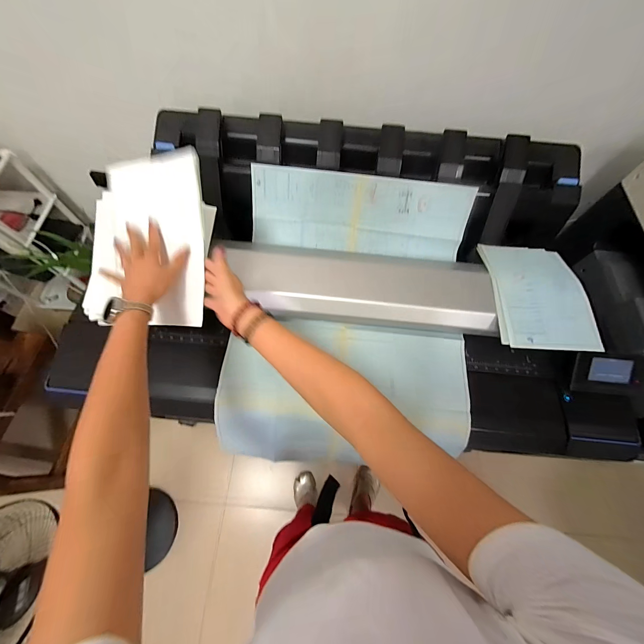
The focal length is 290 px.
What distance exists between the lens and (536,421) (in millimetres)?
706

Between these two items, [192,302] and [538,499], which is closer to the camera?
[192,302]

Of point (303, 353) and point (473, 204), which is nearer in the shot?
point (303, 353)

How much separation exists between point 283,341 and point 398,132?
0.646 metres

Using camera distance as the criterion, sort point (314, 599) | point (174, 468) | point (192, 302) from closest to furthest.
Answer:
point (314, 599) < point (192, 302) < point (174, 468)

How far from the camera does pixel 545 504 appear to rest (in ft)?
4.568

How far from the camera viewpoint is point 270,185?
0.760 m

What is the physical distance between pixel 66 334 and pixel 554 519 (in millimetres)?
2094

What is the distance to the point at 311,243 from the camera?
82.3 centimetres

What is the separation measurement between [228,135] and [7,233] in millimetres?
925

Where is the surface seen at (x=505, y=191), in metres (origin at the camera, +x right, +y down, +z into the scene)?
(0.470, -0.335, 0.734)

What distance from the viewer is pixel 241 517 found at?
4.402 feet

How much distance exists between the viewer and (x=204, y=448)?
139.7 centimetres

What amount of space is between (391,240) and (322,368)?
55.3 cm

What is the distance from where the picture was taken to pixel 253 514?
1342 millimetres

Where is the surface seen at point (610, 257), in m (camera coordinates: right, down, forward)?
(0.890, -0.200, 0.883)

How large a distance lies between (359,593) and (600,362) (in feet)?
2.323

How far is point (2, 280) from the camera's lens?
4.991 ft

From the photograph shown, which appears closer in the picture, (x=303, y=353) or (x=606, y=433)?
(x=303, y=353)

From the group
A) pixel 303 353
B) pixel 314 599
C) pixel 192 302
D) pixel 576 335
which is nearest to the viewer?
pixel 314 599

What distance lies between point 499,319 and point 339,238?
45.4 centimetres

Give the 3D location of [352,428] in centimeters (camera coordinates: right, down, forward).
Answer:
(3.7, 13.0, 34.9)

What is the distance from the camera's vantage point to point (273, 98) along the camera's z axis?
2.964 ft
